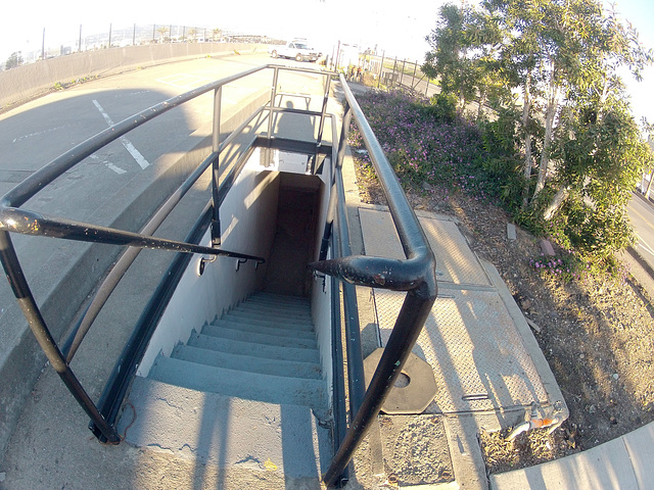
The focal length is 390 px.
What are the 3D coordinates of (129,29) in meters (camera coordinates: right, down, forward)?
(-8.23, -8.99, 16.25)

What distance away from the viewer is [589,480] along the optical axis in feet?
7.14

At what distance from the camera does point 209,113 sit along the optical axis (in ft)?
23.6

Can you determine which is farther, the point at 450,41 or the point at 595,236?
the point at 450,41

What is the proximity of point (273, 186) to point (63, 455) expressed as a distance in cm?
962

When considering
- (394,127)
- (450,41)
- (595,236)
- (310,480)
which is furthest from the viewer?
(450,41)

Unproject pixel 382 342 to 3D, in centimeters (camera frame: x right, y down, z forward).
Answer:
(39, 67, 270)

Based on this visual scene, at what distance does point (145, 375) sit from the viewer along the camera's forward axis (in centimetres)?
215

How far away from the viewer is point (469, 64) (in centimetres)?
903

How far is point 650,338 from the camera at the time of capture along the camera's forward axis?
3977 millimetres

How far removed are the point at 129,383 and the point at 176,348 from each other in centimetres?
104

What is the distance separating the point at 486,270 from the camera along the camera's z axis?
12.7 ft

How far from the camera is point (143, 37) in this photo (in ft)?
58.8

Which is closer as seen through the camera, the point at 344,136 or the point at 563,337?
the point at 344,136

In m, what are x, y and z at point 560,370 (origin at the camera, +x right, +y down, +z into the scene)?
(1.85, 0.99, 3.10)

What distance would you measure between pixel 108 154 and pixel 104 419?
4.28 m

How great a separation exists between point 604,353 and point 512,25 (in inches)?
169

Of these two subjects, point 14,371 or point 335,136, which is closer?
point 14,371

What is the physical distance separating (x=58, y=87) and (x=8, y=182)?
7078 mm

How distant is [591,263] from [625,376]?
1675mm

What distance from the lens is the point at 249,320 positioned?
17.4 feet

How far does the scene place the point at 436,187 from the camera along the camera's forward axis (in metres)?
5.48

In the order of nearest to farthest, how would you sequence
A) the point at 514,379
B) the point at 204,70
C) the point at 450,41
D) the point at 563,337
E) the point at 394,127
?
the point at 514,379 < the point at 563,337 < the point at 394,127 < the point at 450,41 < the point at 204,70
